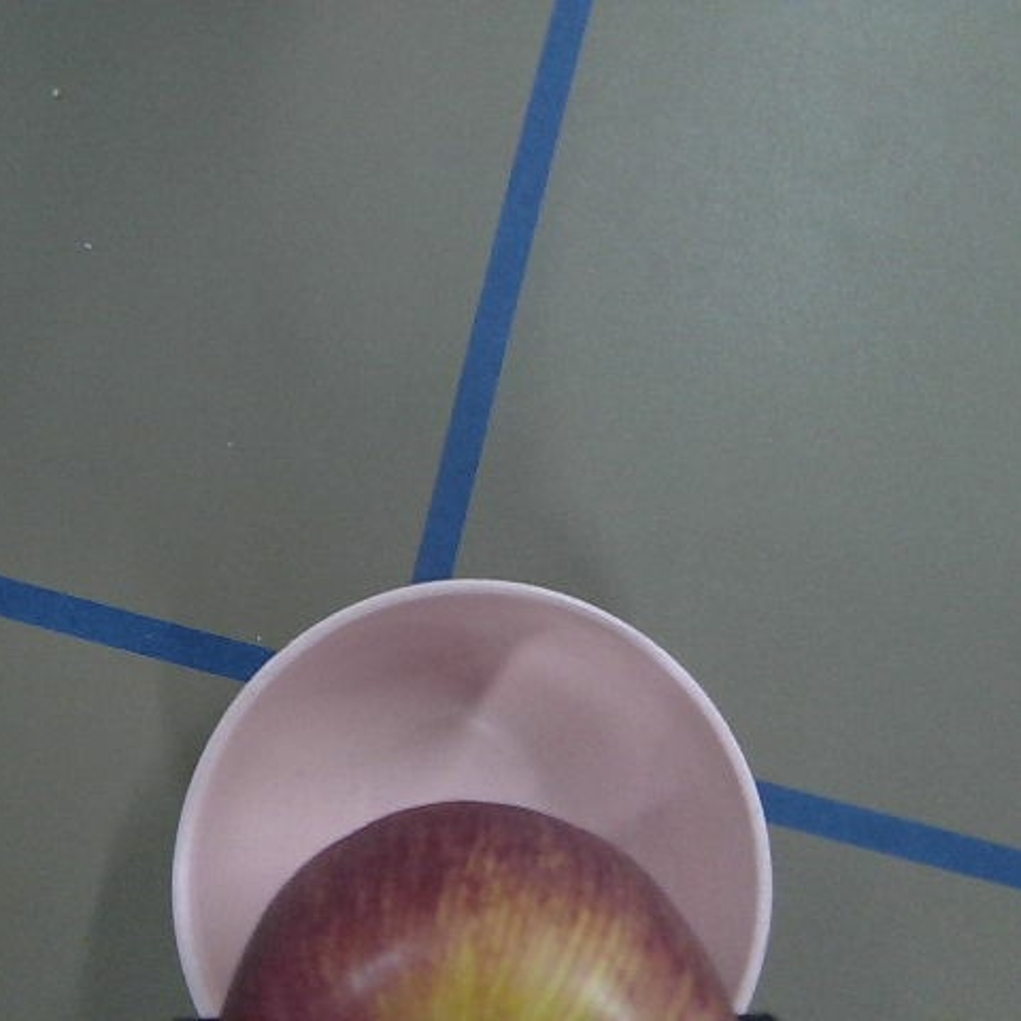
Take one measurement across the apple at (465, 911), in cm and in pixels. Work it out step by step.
Actual size ≈ 6.4 cm
Opposite edges: (266, 911), (677, 911)
Size in pixels = 677 - 266 = 411 px
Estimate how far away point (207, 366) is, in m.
0.26
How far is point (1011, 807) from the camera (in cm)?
25.4
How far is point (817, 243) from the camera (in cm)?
26.2
